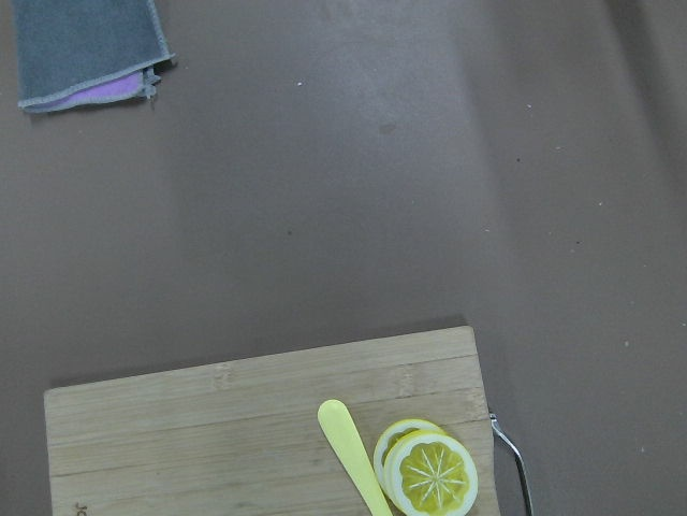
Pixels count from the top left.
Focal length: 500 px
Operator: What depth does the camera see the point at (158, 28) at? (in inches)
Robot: 16.6
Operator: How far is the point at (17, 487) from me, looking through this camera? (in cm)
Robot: 38.9
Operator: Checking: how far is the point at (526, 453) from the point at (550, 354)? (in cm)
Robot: 7.3
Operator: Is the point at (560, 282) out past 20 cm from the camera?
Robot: Yep
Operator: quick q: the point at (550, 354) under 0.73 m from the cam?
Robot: Yep
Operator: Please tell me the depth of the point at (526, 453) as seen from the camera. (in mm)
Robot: 356
